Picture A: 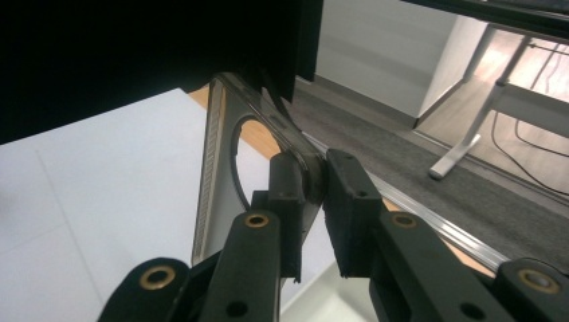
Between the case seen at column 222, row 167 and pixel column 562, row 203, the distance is 71.6 inches.
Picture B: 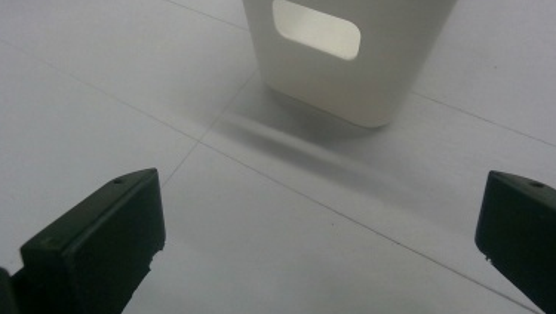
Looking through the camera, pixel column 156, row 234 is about 3.5 inches away.
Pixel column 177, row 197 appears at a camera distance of 7.0 inches.
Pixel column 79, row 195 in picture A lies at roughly 17.3 inches from the camera.
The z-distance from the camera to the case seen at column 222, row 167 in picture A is 6.5 inches.
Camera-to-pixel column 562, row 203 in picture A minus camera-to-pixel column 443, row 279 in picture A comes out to 51.8 inches.
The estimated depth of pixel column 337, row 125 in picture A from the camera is 67.9 inches.
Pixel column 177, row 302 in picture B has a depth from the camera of 6.0 inches.
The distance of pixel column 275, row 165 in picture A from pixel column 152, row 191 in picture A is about 16.2 inches.
